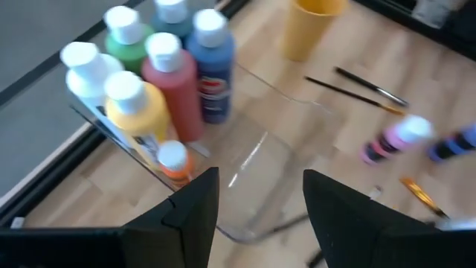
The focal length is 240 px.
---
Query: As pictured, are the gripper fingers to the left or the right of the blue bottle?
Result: left
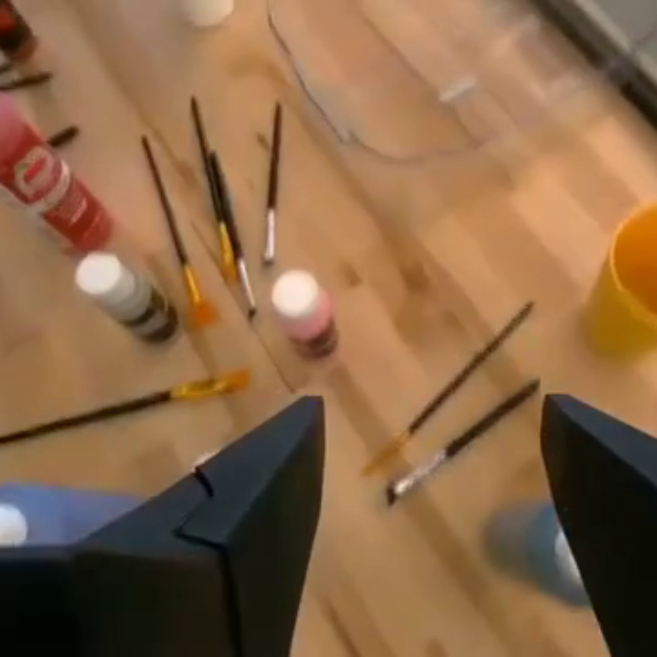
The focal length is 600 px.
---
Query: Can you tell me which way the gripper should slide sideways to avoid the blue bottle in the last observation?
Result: right
